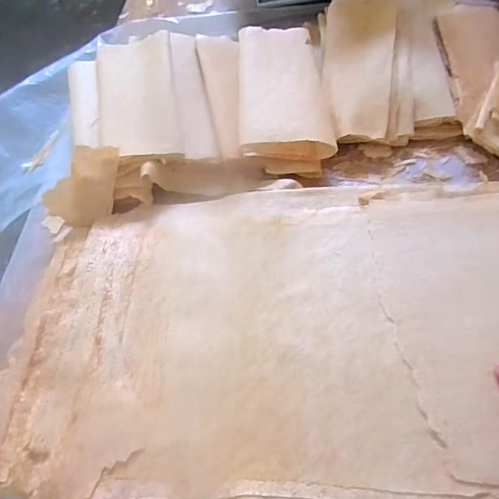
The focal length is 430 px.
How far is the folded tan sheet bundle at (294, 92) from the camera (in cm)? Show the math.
Edges: (290, 28), (289, 173)
Real size: about 20.2 cm
Apparent size = sqrt((290 - 289)^2 + (173 - 28)^2) = 145 px
Depth = focal length * real size / apparent size = 430 * 20.2 / 145 = 59.9 cm
